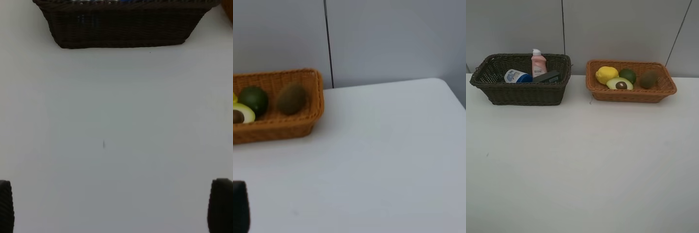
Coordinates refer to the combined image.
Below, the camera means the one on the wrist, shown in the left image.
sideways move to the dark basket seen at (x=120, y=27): Right by 0.028 m
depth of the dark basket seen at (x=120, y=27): 0.500 m
